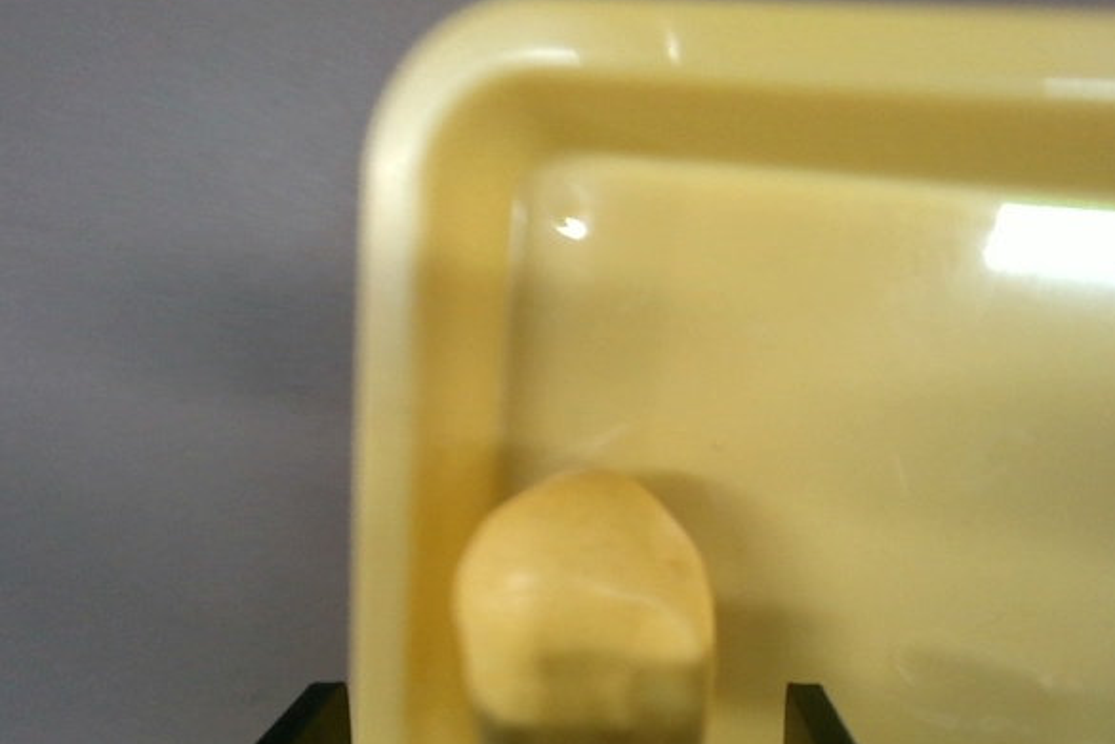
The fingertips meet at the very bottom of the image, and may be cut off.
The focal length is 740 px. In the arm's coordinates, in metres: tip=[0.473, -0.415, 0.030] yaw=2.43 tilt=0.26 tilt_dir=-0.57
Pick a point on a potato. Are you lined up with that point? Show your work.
Potato: at (587, 643)
Going straight down, the gripper lands at: (579, 716)
Gap right in the image ≈ 0.004 m
Gap up in the image ≈ 0.019 m
Image right, in the arm's axes = (cos(yaw), sin(yaw)) = (cos(2.43), sin(2.43)) = (-0.757, 0.653)
Image up, in the arm's axes = (-sin(yaw), cos(yaw)) = (-0.653, -0.757)
Move = gap right × image right + gap up × image up = 0.004 × (-0.757, 0.653) + 0.019 × (-0.653, -0.757) = (-0.015, -0.012) m
New position = tip + move = (0.473, -0.415) + (-0.015, -0.012) = (0.458, -0.427) m
Length of the move = √((-0.015)² + (-0.012)²) = 0.019 m
Lined up (within 0.02 m)? 0.019 < 0.02, so yes
